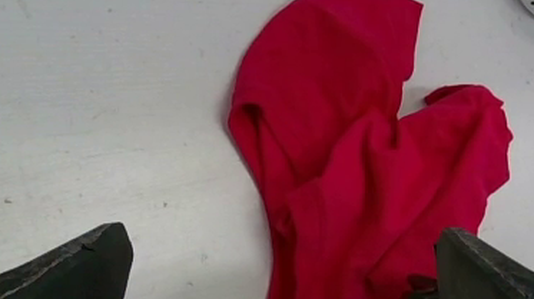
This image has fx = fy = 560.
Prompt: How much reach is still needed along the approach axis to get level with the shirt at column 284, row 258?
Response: 13.1 cm.

